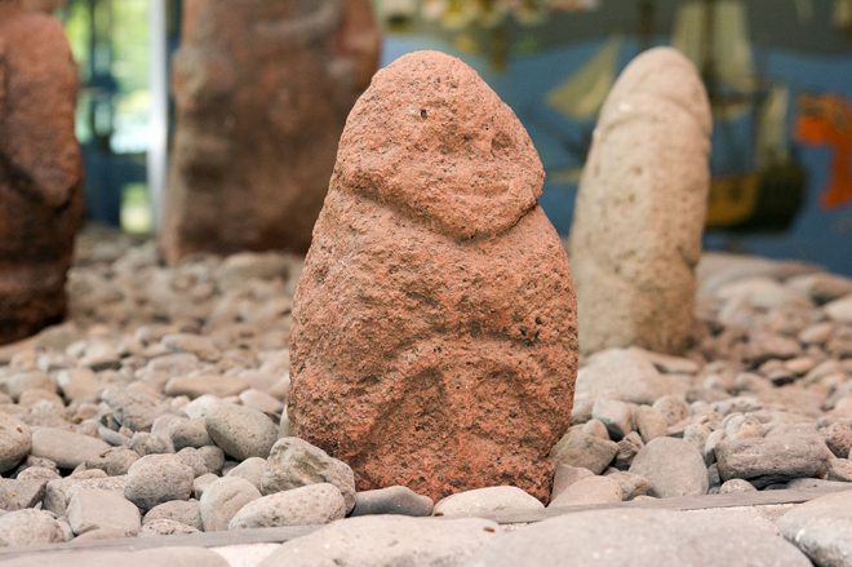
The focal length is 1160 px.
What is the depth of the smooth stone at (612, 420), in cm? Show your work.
Edge pixels: (590, 414), (633, 414)
Real size: about 12.1 cm
Size in the image = 633 - 590 = 43 px
Distance = focal length * real size / size in the image = 1160 * 12.1 / 43 = 326.4 cm
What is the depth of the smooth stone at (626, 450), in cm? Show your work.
Edge pixels: (638, 433), (614, 467)
Real size: about 11.0 cm
Size in the image = sqrt((638 - 614)^2 + (467 - 433)^2) = 42 px
Distance = focal length * real size / size in the image = 1160 * 11.0 / 42 = 303.8 cm
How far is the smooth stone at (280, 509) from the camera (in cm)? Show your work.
Edge pixels: (229, 523), (345, 500)
Real size: about 24.5 cm
Size in the image = sqrt((345 - 229)^2 + (523 - 500)^2) = 118 px
Distance = focal length * real size / size in the image = 1160 * 24.5 / 118 = 240.8 cm
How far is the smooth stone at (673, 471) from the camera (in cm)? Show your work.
Edge pixels: (629, 469), (707, 469)
Real size: about 19.6 cm
Size in the image = 707 - 629 = 78 px
Distance = focal length * real size / size in the image = 1160 * 19.6 / 78 = 291.5 cm
